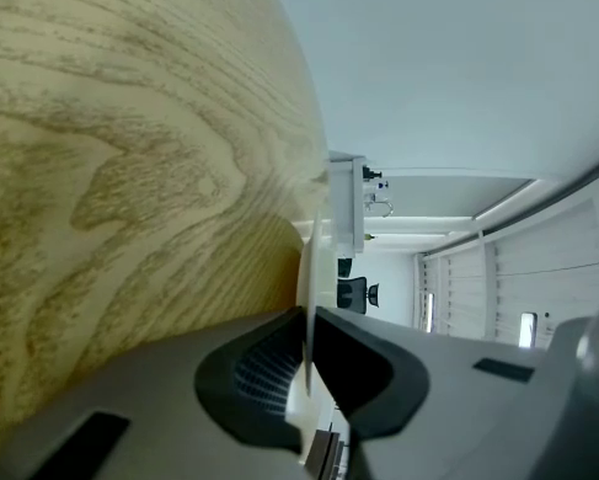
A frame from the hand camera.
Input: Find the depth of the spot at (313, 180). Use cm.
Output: 23.3 cm from the camera.
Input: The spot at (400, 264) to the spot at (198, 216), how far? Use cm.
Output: About 511.1 cm apart.
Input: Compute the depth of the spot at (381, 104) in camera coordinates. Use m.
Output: Approximately 0.547 m.
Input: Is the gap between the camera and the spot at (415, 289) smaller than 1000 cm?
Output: yes
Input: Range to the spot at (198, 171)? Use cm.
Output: The camera is 6.4 cm from the spot at (198, 171).
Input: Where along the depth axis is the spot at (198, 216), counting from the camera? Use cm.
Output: Roughly 6.6 cm.
